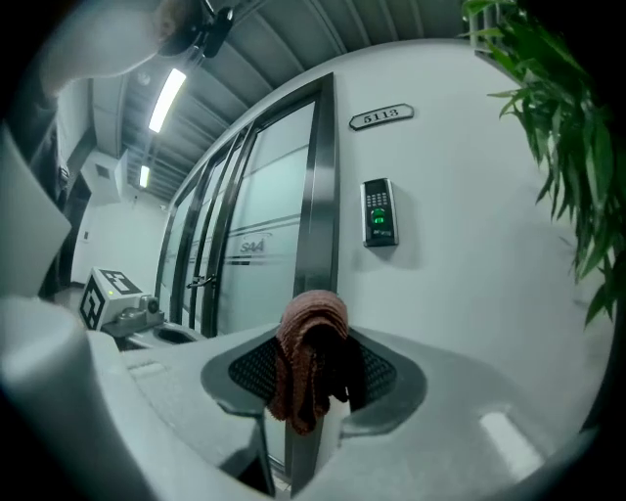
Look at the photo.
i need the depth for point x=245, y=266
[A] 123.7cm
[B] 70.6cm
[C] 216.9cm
B
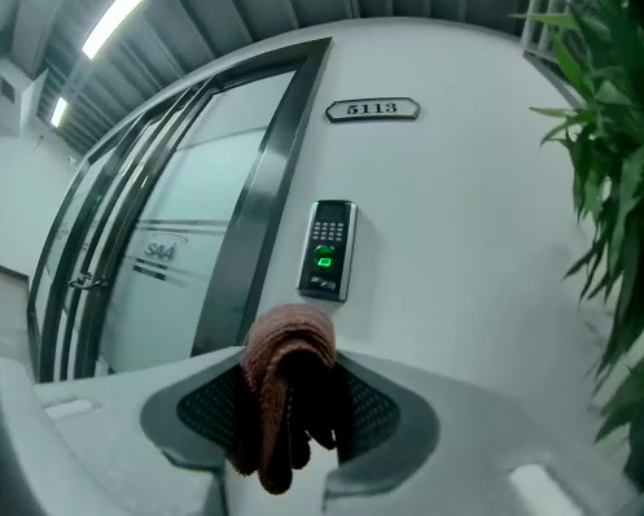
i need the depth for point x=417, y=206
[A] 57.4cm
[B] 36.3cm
B
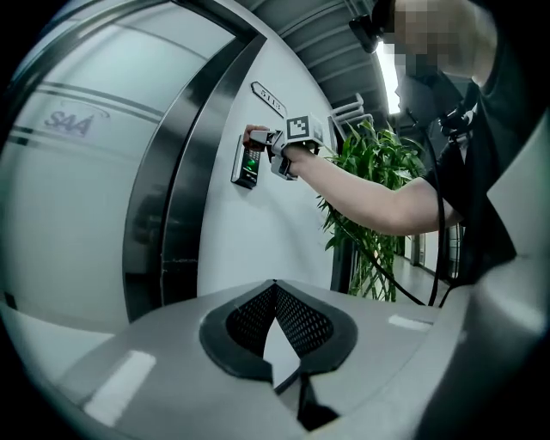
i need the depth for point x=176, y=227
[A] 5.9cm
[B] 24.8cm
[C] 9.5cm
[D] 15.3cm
B
